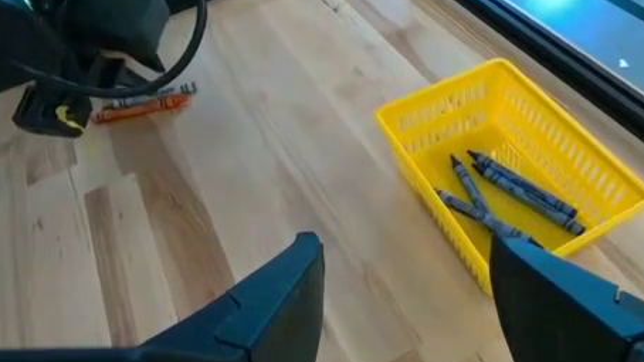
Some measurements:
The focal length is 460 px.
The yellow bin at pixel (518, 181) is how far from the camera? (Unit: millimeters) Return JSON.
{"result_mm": 324}

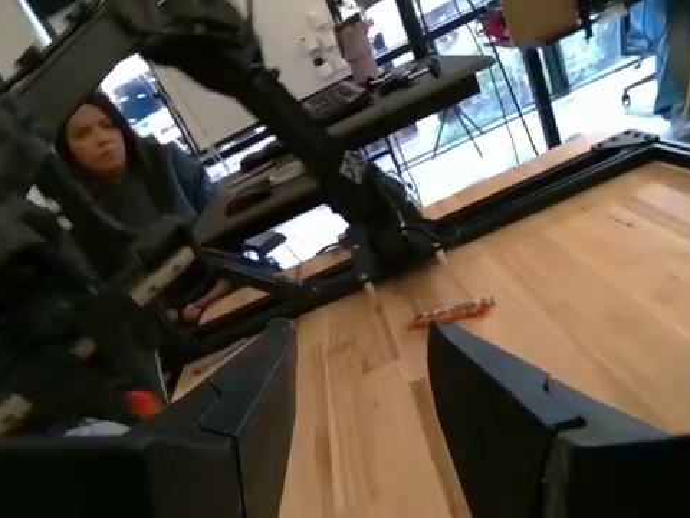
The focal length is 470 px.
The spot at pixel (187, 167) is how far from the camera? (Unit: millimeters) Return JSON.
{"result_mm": 1410}

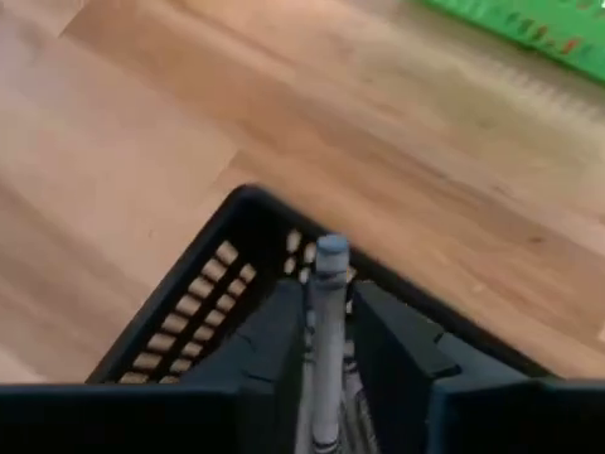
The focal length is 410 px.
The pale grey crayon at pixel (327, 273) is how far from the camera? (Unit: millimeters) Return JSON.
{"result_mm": 109}

